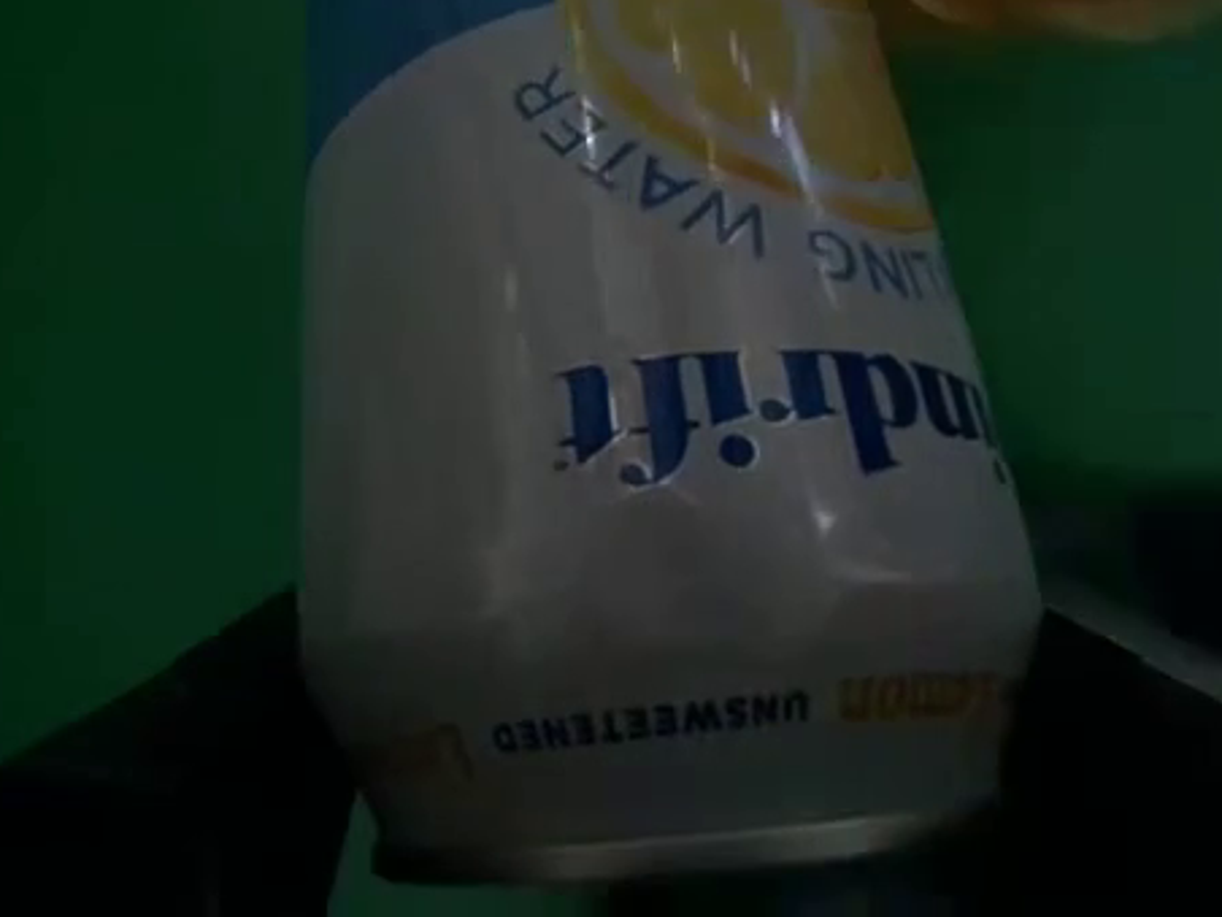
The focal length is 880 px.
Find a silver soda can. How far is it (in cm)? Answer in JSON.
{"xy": [669, 593], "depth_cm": 6.3}
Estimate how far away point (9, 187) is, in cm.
22.6
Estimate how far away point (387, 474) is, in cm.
7.2
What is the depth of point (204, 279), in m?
0.23
